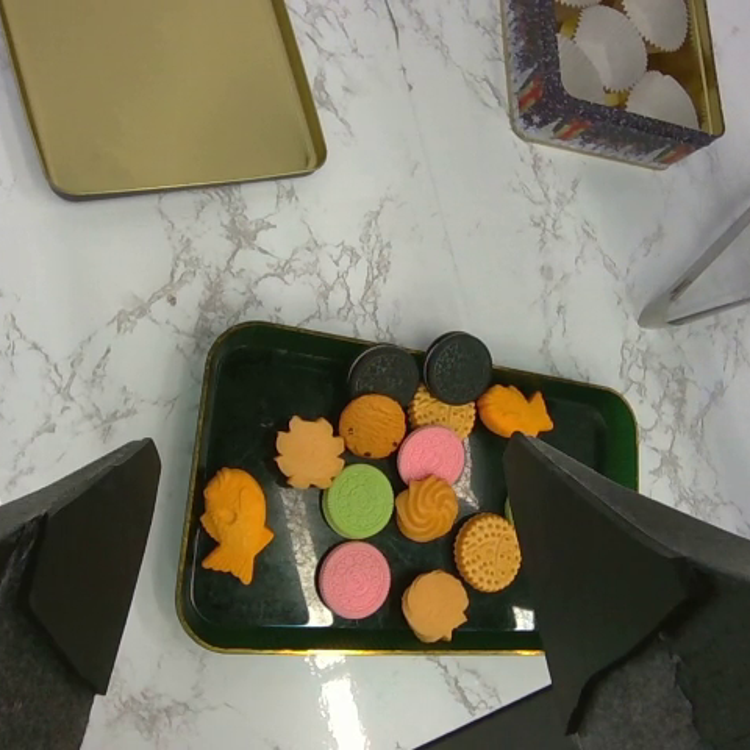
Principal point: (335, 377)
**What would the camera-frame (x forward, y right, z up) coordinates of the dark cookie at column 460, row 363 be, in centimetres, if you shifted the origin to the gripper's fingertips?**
(23.6, 8.0, 2.7)

